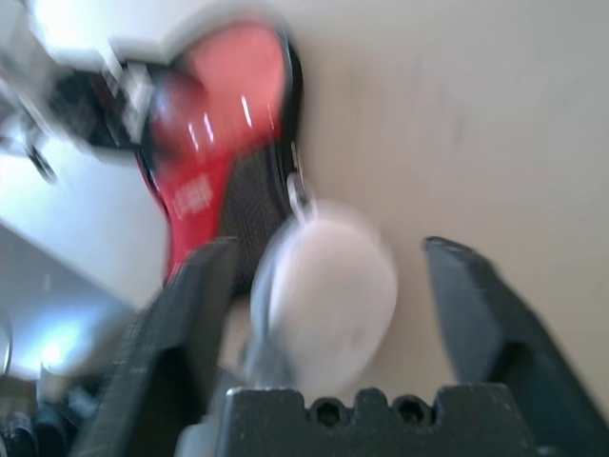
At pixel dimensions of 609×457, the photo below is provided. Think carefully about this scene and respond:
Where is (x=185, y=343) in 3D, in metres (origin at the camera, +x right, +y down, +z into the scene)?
(-0.023, 0.023, 0.074)

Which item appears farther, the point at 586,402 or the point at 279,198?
the point at 279,198

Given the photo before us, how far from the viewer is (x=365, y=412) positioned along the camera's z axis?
0.061 m

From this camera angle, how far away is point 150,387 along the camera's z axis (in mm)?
66

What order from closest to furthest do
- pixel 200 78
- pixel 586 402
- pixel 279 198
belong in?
pixel 586 402 → pixel 279 198 → pixel 200 78

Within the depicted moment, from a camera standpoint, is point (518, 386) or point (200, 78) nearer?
point (518, 386)

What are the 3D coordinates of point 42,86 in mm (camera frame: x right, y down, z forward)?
(-217, -121, 311)

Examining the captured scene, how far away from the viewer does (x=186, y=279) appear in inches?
3.55

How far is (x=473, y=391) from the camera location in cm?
6.2

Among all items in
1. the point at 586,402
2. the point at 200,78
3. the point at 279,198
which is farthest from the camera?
the point at 200,78

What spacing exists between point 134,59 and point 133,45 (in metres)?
0.168

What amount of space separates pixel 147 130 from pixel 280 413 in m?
0.334

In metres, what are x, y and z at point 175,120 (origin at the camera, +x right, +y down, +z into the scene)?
(-0.116, -0.101, 0.348)

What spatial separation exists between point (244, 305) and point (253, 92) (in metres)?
0.179

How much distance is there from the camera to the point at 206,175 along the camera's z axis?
277mm

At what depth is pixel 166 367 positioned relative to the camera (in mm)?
72

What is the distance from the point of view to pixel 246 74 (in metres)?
0.330

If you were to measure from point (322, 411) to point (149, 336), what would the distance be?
0.120ft

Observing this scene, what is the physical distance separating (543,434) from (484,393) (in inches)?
0.65

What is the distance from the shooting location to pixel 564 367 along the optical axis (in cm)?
6.6

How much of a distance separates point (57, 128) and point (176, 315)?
339mm

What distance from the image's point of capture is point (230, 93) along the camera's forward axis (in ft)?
1.088

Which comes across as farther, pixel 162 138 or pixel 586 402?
pixel 162 138
